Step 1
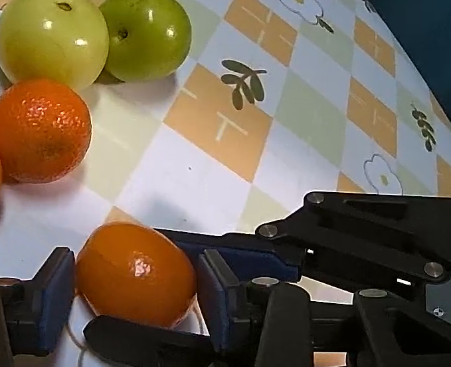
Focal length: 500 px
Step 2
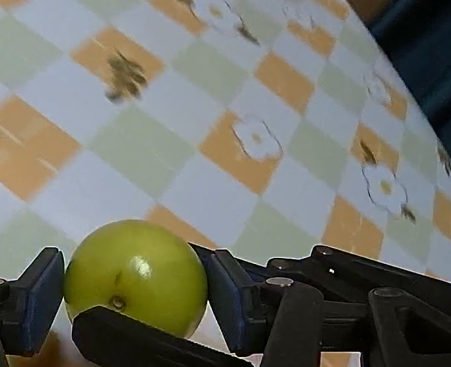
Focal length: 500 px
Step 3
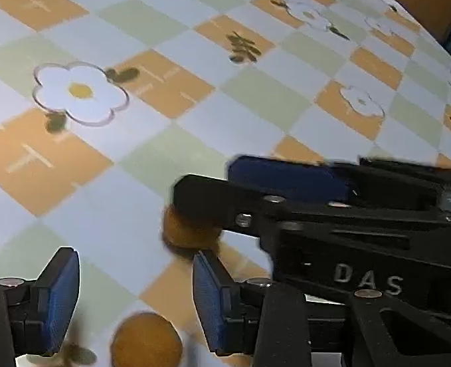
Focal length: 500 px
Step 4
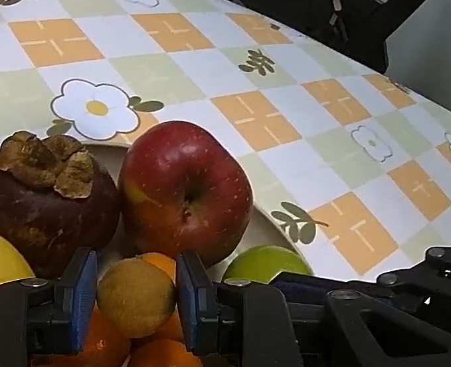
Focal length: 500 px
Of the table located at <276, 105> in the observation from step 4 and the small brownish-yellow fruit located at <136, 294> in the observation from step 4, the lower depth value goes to the small brownish-yellow fruit.
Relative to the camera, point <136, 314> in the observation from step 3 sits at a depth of 0.17 metres.
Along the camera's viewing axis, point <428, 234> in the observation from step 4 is 0.36 metres out.
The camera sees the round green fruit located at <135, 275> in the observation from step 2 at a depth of 0.15 metres.
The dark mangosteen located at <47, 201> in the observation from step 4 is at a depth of 0.17 metres.
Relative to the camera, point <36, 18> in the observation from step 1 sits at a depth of 0.16 metres.
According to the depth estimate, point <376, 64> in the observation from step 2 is 0.55 metres from the camera.
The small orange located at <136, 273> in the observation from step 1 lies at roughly 0.15 metres from the camera.
